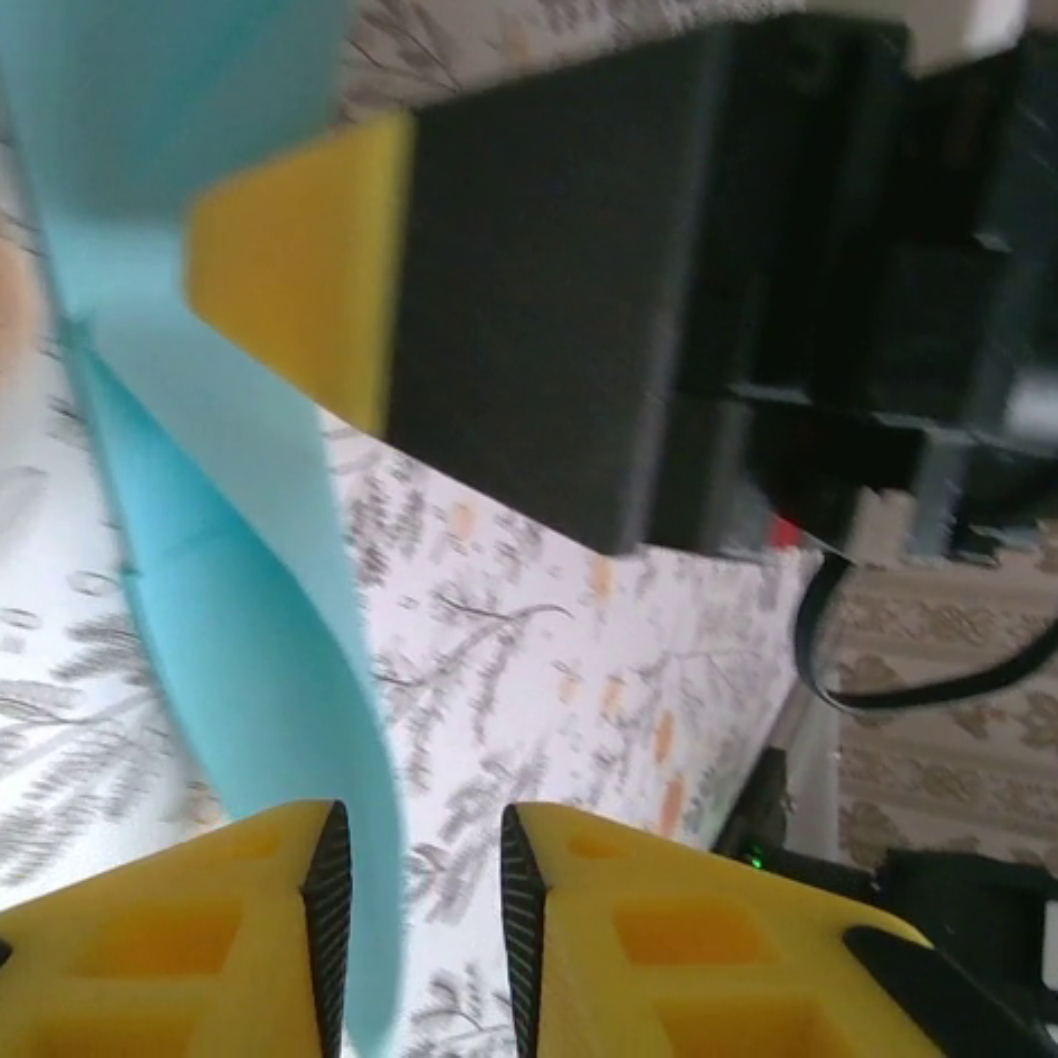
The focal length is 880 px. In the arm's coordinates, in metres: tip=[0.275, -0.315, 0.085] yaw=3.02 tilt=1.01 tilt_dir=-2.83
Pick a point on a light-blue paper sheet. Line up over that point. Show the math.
Light-blue paper sheet: at (144, 90)
Going straight down, the gripper lands at: (49, 727)
Gap right in the picture ≈ 0.019 m
Gap up in the picture ≈ 0.099 m
Picture right, in the arm's axes = (cos(yaw), sin(yaw)) = (cos(3.02), sin(3.02)) = (-0.993, 0.121)
Picture up, in the arm's axes = (-sin(yaw), cos(yaw)) = (-0.121, -0.993)
Move = gap right × picture right + gap up × picture up = 0.019 × (-0.993, 0.121) + 0.099 × (-0.121, -0.993) = (-0.031, -0.096) m
New position = tip + move = (0.275, -0.315) + (-0.031, -0.096) = (0.244, -0.411) m
Length of the move = √((-0.031)² + (-0.096)²) = 0.101 m
Already lined up (within 0.02 m)? 0.101 ≥ 0.02, so no
